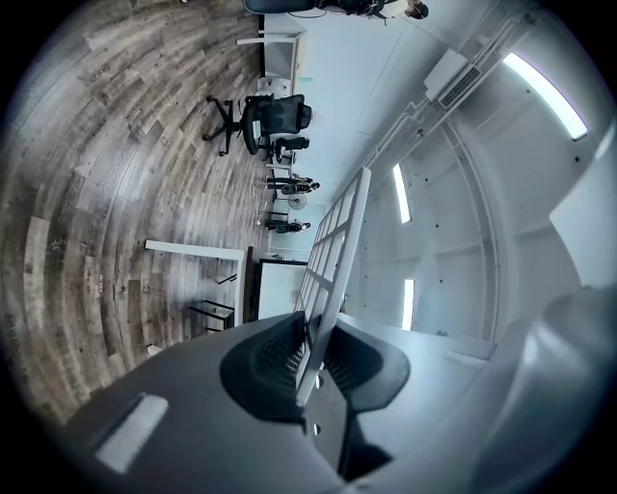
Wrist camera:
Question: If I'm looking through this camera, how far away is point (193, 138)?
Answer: roughly 33.4 in

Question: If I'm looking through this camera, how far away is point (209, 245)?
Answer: roughly 56.0 in

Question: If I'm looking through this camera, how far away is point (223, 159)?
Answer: roughly 56.5 in

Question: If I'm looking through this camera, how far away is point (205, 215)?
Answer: roughly 51.1 in

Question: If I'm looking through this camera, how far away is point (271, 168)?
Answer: roughly 156.2 in

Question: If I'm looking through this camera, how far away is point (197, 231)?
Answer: roughly 46.2 in

